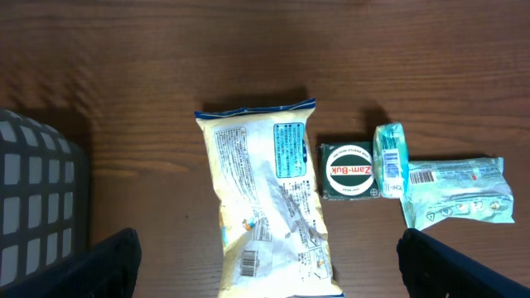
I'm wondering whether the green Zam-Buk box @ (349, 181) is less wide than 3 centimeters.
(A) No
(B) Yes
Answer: (A)
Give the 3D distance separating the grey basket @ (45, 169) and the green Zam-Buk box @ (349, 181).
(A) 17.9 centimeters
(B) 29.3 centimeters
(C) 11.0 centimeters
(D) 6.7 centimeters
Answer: (B)
